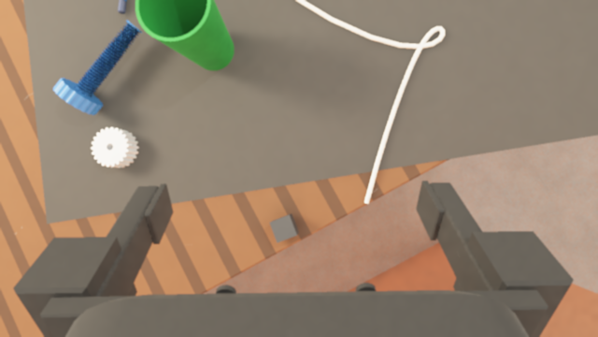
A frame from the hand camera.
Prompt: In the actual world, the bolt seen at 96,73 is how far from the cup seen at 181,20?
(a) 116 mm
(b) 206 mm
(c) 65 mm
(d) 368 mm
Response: (a)

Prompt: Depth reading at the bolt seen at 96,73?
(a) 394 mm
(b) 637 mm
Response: (a)

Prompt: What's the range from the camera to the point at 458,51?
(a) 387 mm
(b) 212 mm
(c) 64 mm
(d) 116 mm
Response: (a)

